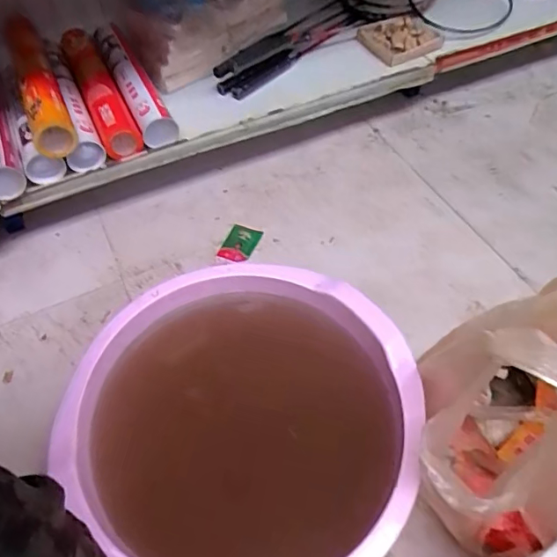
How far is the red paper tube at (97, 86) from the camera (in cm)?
94.7
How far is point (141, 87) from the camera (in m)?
0.907
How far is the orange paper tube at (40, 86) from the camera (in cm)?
86.9
